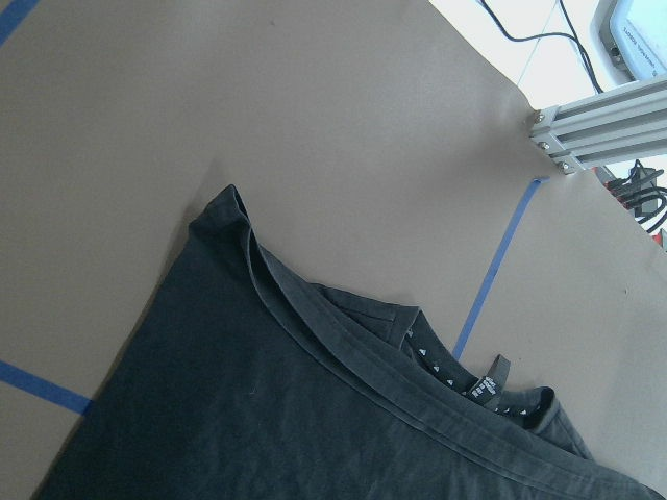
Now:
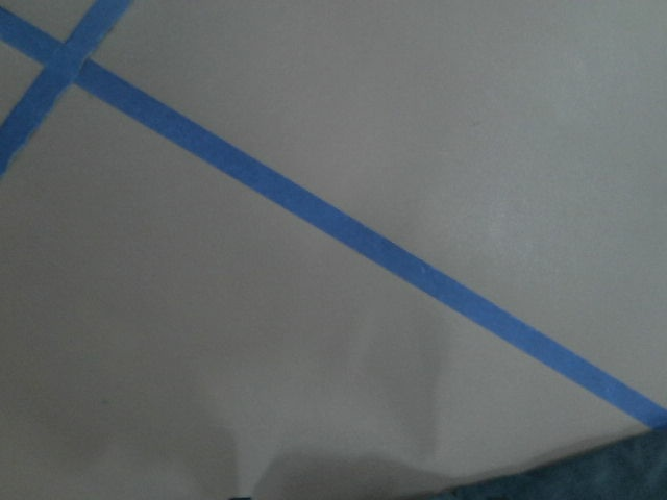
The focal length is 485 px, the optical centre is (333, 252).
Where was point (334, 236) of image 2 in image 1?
[2, 382]
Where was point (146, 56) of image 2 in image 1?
out of view
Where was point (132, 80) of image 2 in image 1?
out of view
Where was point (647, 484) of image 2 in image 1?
out of view
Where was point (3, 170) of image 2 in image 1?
out of view
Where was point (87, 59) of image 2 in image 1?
out of view
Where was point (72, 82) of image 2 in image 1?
out of view
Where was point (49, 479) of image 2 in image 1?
out of view
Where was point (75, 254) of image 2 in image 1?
out of view
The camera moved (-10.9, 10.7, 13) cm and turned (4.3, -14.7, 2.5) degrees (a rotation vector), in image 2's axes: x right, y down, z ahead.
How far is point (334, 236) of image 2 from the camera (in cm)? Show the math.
Same point in image 1: (2, 382)
Lens distortion: small
Corrected for the turn = (2, 382) rotated by (-4.3, 14.7, -2.5) degrees = (161, 414)
Shift in y = 414 − 236 = 178 px
Pixels from centre = 414 − 252 = 162 px
Depth = (focal length × move down − pixels from centre × move ahead) / shift = (485 × 10.7 − 162 × 13) / 178 = (5189.5 − 2106) / 178 = 3083.5 / 178 = 17.3 cm
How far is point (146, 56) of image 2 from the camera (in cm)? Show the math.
Same point in image 1: out of view, so can't triangulate
Depth by eye ≈ 16.6 cm
